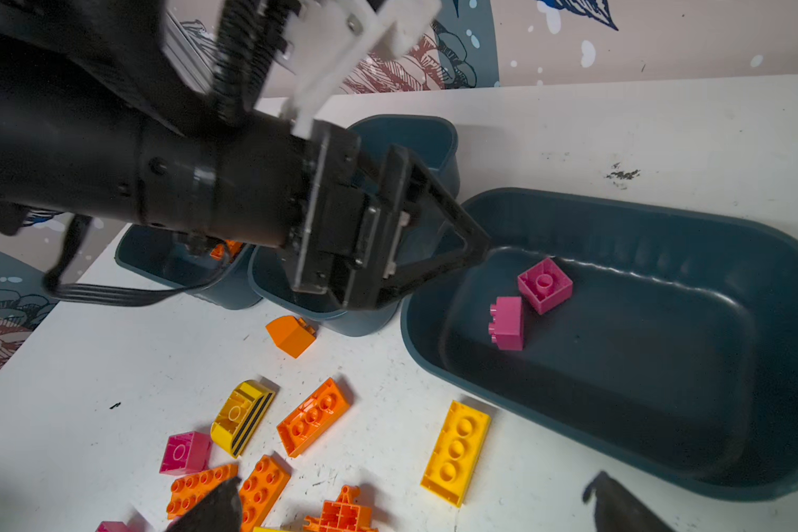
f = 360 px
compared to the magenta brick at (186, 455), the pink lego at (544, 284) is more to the right in this shot.
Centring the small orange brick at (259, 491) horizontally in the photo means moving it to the right.
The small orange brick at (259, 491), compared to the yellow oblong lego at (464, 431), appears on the left side in the image.
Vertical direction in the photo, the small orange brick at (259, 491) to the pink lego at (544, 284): up.
